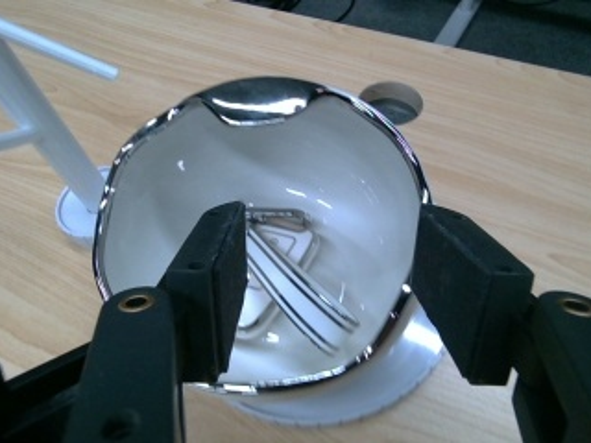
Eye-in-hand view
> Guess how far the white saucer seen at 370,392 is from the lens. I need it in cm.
approx. 18.8 cm
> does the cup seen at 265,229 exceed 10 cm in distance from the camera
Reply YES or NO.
YES
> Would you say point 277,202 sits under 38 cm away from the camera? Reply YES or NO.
YES
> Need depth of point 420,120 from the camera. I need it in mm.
approx. 298 mm
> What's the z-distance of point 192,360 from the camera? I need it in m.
approx. 0.078 m
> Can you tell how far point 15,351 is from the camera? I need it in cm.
approx. 22.8 cm
